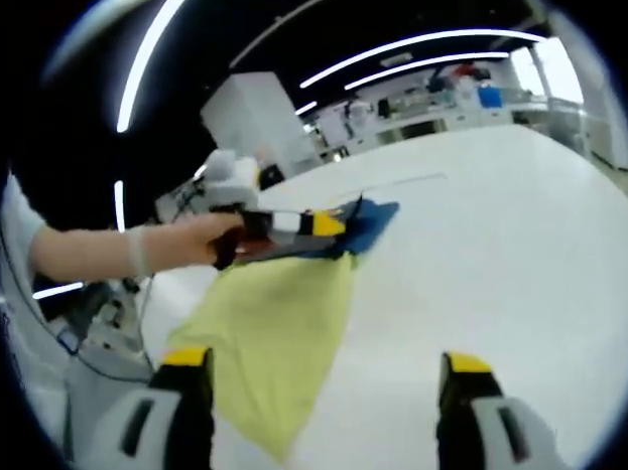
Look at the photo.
In the actual world, the spot at (277,179) is how far from the spot at (210,279)? Report lengths in meters. Just the number.
2.501
distance from camera to the spot at (210,279)? Report lengths in meters. Just the number.
0.498
Would you say the spot at (374,76) sits under 10 metres away from the camera? Write 1 for yes and 0 for no.
1
